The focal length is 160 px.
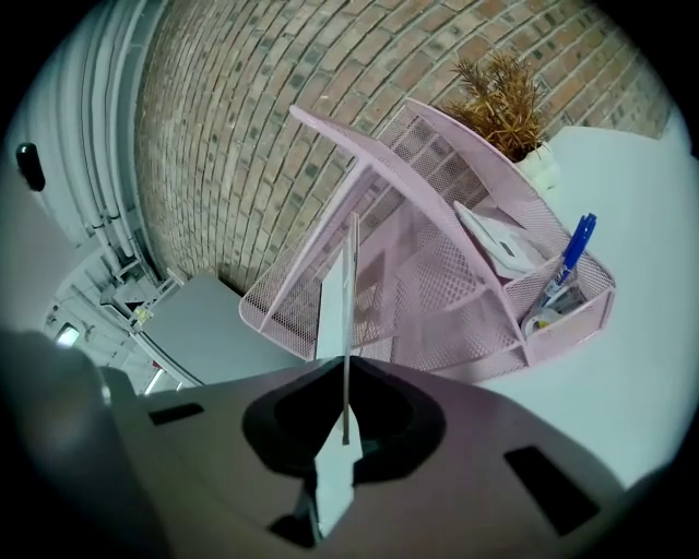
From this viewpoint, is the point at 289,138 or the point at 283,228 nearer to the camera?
the point at 289,138

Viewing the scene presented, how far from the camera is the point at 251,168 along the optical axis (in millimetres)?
445

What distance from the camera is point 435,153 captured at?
31.4cm

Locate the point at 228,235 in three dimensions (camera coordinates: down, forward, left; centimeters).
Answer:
(-19.2, 65.9, 55.5)

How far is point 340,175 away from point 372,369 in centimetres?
46.5

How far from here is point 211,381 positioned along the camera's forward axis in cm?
53.6

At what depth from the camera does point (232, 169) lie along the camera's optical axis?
456 mm

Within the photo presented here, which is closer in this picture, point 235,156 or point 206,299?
point 235,156

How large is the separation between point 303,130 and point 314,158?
0.086 metres

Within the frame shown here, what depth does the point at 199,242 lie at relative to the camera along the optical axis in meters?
0.758

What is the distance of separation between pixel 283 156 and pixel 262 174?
10.0 cm

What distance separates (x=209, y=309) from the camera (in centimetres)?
69.5

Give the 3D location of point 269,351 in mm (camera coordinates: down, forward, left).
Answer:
(393, 780, 417)

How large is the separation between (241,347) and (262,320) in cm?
72.1

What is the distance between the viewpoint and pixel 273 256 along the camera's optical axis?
66.8 centimetres

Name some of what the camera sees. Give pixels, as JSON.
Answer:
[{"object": "notebook", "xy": [333, 328]}, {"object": "blue pen", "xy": [573, 257]}]

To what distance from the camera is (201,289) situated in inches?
28.17

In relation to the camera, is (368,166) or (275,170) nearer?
(368,166)
